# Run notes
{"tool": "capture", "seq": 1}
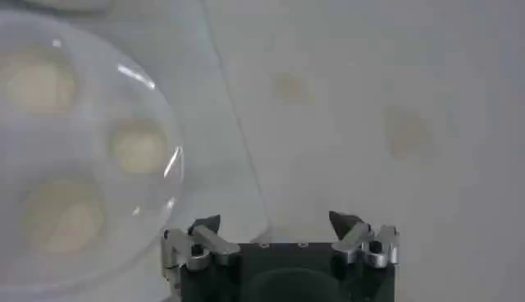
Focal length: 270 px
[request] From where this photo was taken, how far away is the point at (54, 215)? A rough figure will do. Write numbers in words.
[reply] Two hundred ninety-six millimetres
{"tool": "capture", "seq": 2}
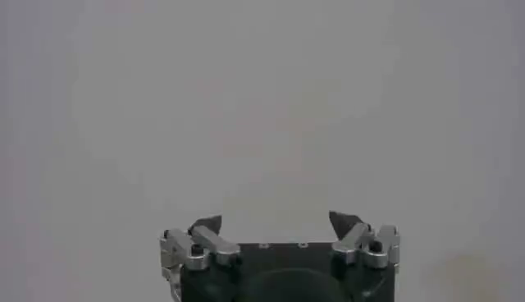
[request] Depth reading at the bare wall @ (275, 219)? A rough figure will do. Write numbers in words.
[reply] Three hundred ninety-nine millimetres
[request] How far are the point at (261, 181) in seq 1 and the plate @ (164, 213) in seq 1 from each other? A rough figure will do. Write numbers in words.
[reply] Two hundred forty-nine millimetres
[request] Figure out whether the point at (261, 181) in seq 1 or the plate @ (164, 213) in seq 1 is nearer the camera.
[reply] The plate @ (164, 213) in seq 1
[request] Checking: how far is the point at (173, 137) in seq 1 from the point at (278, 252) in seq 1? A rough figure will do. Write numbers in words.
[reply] Three hundred sixty-four millimetres
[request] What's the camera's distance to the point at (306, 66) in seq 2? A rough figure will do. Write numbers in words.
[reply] Three hundred seventy-nine millimetres
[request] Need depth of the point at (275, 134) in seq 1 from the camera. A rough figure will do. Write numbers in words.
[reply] Five hundred ninety-six millimetres
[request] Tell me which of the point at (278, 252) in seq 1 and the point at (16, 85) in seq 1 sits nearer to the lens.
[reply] The point at (278, 252) in seq 1
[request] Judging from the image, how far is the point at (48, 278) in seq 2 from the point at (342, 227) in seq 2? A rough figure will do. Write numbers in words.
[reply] Five hundred nine millimetres
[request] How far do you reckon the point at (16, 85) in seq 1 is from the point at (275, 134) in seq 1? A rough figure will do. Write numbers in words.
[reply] Four hundred twenty-six millimetres
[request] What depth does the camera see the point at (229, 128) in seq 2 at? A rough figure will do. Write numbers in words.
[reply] Three hundred ninety-six millimetres
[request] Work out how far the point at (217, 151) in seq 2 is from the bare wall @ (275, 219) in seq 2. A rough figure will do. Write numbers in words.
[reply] One hundred thirty-three millimetres
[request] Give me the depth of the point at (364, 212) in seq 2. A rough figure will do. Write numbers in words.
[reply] Three hundred eighty-six millimetres
